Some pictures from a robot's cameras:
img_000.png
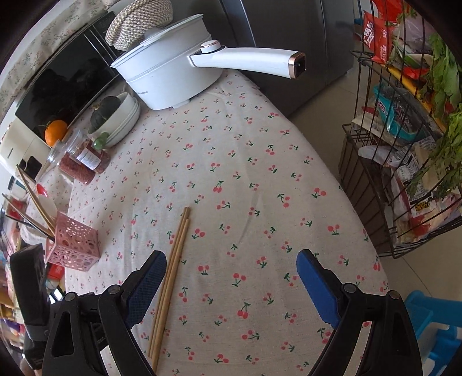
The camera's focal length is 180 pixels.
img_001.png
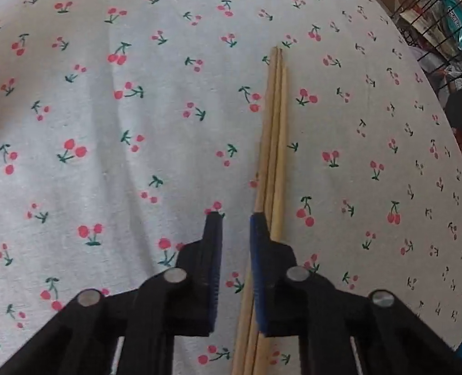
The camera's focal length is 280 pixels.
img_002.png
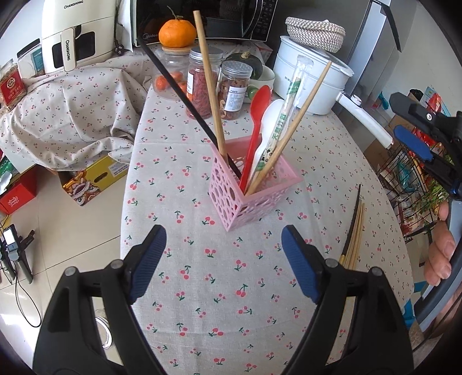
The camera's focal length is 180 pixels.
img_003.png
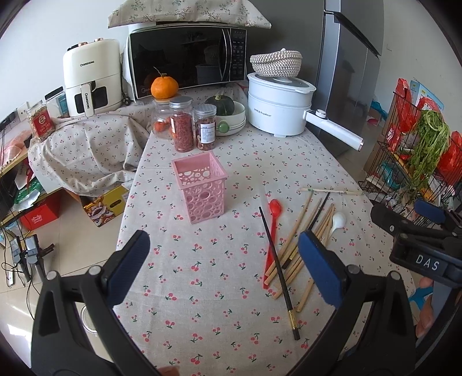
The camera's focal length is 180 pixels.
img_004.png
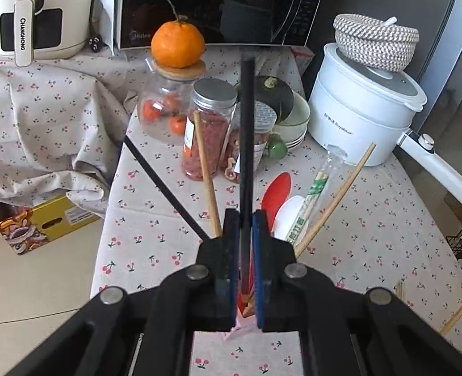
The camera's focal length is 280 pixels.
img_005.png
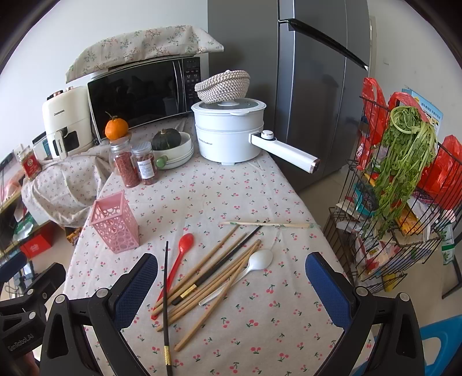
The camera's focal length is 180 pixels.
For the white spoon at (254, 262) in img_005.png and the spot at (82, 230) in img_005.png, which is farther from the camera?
spot at (82, 230) in img_005.png
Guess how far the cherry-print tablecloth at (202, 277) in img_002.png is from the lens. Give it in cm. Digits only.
19.8
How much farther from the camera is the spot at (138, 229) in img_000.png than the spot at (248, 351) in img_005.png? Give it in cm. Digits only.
5.9
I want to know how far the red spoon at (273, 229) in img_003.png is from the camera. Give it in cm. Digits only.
31.4
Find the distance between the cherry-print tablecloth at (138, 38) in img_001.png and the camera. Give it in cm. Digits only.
15.2
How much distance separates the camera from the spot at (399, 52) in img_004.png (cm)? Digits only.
36.8
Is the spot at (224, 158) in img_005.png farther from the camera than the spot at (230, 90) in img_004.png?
yep
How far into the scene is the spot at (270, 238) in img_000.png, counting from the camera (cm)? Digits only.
18.5
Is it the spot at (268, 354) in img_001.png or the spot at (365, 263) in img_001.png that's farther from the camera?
spot at (365, 263) in img_001.png
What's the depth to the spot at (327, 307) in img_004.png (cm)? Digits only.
6.5
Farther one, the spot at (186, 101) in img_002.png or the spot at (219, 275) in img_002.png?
spot at (219, 275) in img_002.png
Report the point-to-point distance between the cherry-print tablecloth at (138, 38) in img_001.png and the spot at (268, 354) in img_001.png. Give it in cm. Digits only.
20.7
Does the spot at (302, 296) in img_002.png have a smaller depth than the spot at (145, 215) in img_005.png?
yep
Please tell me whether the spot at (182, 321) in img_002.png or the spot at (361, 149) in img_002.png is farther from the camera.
spot at (361, 149) in img_002.png
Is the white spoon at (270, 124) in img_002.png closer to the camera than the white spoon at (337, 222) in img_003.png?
yep
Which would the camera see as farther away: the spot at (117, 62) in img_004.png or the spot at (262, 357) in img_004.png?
spot at (117, 62) in img_004.png
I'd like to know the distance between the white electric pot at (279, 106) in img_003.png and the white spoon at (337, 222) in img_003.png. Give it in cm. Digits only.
35.9
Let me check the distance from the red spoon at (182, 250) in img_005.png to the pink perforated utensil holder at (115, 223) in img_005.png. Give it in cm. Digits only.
14.2
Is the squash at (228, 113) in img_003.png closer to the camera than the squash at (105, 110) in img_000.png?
nope
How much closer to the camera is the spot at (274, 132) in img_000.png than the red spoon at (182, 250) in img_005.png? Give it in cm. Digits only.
8.3
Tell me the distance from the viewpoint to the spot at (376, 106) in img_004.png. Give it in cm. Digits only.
40.5
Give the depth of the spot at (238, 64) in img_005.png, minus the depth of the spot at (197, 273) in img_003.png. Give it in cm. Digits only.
36.5
